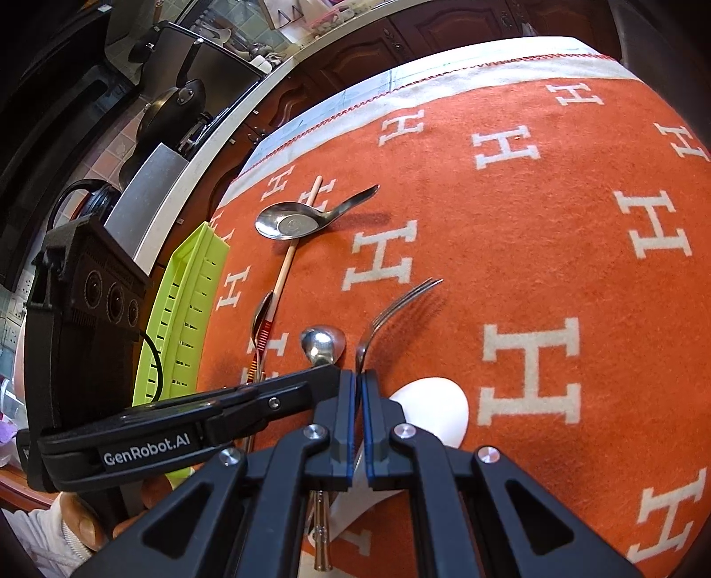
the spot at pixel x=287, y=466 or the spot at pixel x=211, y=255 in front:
the spot at pixel x=287, y=466
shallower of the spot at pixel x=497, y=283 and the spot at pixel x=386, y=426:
the spot at pixel x=386, y=426
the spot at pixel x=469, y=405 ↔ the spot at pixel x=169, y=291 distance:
15 inches
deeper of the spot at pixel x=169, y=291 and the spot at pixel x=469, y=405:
the spot at pixel x=169, y=291
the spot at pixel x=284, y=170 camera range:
12 inches
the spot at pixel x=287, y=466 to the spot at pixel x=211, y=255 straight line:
11 inches
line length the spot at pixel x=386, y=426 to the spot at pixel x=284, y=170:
13 inches
